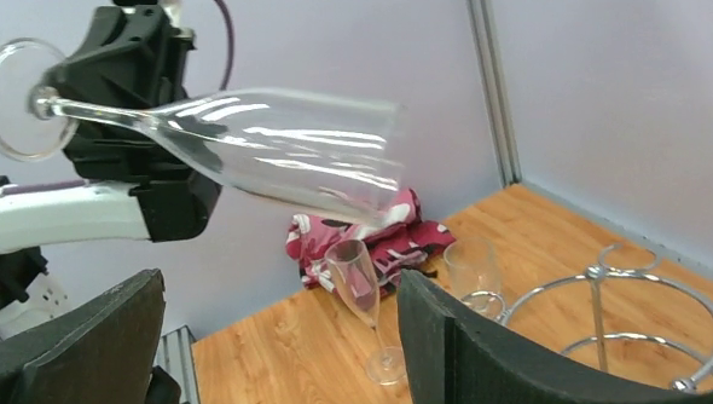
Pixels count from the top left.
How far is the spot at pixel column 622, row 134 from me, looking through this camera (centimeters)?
80.7
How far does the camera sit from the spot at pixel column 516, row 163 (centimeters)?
109.7
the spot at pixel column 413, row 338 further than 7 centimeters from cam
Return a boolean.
true
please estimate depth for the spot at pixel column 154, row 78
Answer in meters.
0.361
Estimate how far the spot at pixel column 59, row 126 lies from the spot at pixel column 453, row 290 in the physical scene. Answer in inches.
26.8
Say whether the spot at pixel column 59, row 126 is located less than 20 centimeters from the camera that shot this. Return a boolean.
false
